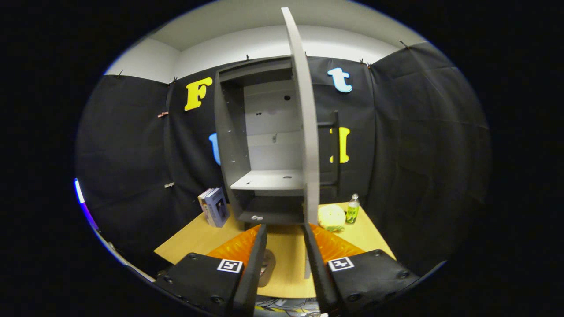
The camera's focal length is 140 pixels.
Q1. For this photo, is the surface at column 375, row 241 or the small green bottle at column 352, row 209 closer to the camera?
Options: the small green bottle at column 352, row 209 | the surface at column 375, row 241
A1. the surface at column 375, row 241

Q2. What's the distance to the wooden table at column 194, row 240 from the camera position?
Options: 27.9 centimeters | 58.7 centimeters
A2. 58.7 centimeters

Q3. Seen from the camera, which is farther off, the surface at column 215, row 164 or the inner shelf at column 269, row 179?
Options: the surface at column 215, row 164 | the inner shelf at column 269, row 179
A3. the surface at column 215, row 164

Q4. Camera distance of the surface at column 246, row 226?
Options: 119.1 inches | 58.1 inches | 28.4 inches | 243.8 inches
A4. 28.4 inches

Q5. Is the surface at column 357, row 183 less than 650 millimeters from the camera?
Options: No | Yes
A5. No

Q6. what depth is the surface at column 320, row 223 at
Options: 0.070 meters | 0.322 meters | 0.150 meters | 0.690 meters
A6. 0.690 meters

